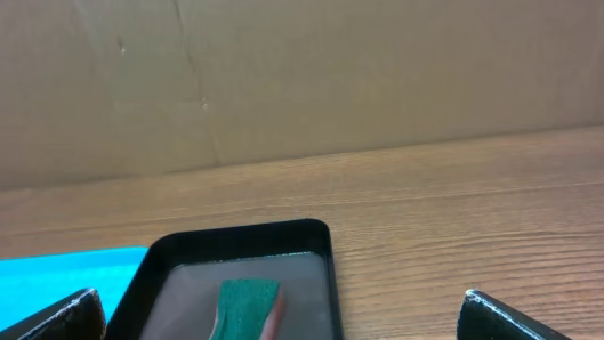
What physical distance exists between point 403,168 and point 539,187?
0.167 meters

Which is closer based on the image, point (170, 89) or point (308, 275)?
point (308, 275)

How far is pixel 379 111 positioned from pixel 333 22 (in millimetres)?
156

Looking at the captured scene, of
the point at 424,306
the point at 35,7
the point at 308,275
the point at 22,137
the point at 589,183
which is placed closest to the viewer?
the point at 424,306

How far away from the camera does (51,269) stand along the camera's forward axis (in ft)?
1.391

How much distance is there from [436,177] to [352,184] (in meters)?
0.114

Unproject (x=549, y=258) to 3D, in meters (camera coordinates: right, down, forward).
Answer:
(0.229, 0.082, 0.354)

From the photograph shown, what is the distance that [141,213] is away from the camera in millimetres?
533

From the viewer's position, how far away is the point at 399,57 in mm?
562

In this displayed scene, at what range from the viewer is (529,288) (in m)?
0.326

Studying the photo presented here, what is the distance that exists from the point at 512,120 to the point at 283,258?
1.468 ft

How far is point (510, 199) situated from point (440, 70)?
8.81 inches

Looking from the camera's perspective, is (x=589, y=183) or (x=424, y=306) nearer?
(x=424, y=306)

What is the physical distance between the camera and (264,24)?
53.8cm

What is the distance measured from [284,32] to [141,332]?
16.92 inches

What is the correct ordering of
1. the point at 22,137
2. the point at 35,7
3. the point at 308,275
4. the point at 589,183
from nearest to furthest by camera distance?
the point at 308,275
the point at 589,183
the point at 35,7
the point at 22,137

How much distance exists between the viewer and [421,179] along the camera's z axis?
51.6 centimetres

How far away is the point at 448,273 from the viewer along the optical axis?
35.2 cm

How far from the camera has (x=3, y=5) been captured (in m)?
0.521

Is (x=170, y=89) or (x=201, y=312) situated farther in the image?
(x=170, y=89)

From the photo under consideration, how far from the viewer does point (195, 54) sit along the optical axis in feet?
1.831

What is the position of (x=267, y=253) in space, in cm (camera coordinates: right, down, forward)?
(-3.8, 9.1, 40.0)

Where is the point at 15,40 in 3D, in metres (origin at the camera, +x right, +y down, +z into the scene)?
(-0.446, -0.202, 0.546)
